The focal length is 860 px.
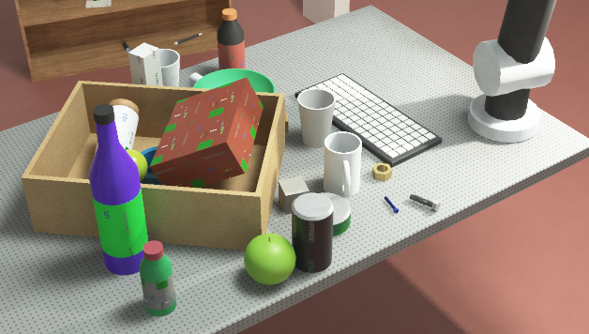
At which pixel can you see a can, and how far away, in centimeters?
[312,232], 134.8 centimeters

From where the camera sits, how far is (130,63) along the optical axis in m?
1.63

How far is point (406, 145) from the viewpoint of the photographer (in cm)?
165.2

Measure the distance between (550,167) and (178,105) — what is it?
2.300ft

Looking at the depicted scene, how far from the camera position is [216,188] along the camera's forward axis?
5.169 ft

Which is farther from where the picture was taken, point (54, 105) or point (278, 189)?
point (54, 105)

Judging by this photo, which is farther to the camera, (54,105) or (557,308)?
(54,105)

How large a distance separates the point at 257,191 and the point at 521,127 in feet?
1.91

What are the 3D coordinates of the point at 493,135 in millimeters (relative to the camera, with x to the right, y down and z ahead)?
(385, -61, 1681)

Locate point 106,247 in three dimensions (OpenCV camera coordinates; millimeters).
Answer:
(-301, 128, 1376)

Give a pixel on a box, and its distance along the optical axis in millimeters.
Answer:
[208,136], 1411 millimeters

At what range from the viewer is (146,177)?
5.003 ft

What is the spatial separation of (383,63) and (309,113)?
372 mm

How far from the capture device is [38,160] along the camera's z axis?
1.46 meters

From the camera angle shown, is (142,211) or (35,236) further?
(35,236)

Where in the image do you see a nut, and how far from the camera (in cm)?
(382,172), 158.9 cm

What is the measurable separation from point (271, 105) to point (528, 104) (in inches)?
20.46

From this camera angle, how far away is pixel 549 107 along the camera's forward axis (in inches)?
112.34

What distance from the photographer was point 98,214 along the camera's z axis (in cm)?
133.7

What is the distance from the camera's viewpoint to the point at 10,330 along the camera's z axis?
1.31 m

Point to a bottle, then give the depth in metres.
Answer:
(157, 280), 1.286 metres
